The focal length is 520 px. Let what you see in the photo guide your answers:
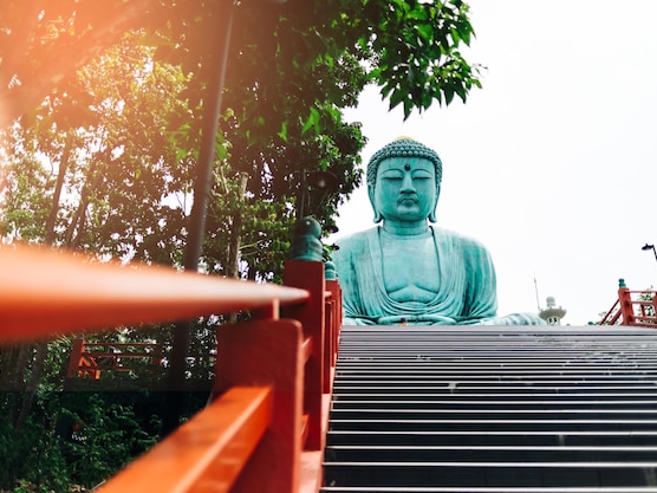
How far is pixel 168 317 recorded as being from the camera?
2.18 feet

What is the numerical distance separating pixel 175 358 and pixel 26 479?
7152 mm

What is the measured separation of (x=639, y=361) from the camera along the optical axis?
5304 millimetres

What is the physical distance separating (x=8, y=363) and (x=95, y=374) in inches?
167

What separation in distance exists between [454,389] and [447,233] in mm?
8654

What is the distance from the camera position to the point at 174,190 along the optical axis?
14.1m

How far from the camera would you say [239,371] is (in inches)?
41.6

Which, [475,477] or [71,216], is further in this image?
[71,216]

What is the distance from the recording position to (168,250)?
43.2ft

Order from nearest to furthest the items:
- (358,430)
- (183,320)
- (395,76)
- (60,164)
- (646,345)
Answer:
(183,320)
(358,430)
(395,76)
(646,345)
(60,164)

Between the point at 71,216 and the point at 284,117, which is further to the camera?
the point at 71,216

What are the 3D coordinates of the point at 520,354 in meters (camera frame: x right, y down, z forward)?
(2.11, 1.18, 5.77)

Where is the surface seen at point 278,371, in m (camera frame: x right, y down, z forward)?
(-0.10, 0.25, 1.05)

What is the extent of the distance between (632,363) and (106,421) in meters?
7.59

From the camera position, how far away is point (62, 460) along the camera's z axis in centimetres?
799

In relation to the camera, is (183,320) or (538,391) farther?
(538,391)

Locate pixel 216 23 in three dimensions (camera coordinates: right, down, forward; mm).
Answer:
(-782, -1564, 3646)

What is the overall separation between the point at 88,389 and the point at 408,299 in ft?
22.8

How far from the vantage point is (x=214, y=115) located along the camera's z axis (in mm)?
2939

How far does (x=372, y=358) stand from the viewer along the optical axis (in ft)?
18.5

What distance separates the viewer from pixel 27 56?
11.6 feet

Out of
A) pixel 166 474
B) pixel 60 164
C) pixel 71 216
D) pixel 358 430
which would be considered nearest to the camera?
pixel 166 474

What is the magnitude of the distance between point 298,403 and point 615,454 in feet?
8.50
